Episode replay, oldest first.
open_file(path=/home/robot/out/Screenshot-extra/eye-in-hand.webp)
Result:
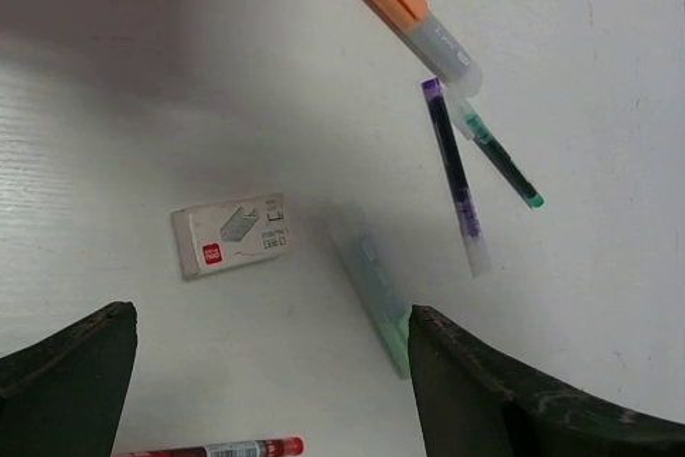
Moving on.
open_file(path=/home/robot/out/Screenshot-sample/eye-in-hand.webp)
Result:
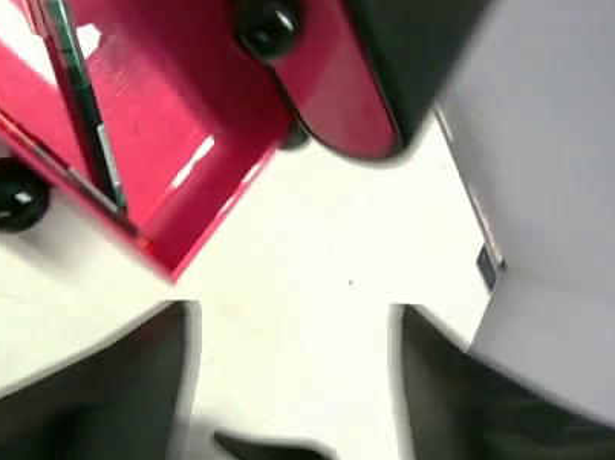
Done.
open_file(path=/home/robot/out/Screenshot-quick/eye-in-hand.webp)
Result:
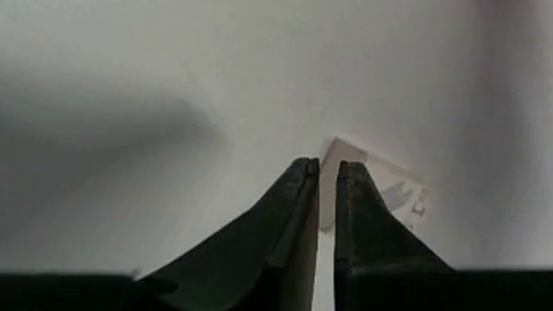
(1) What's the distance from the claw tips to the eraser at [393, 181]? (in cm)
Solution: 7.8 cm
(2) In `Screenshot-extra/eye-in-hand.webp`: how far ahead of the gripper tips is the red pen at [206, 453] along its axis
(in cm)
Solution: 0.8 cm
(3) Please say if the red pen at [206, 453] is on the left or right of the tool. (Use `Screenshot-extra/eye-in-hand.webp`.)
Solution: Left
